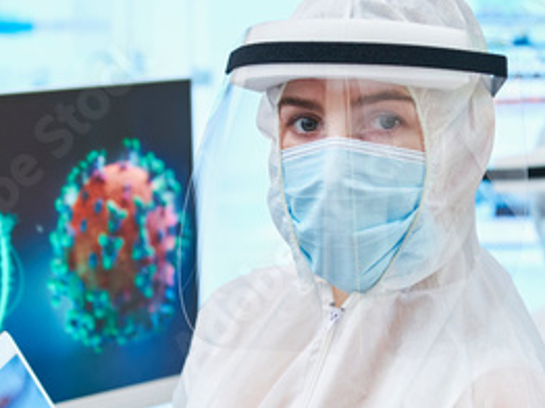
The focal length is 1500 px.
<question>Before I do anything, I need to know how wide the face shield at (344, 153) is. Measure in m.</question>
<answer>0.24 m.</answer>
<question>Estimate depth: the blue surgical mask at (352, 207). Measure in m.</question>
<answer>1.22 m.</answer>
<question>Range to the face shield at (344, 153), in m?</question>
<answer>1.21 m.</answer>
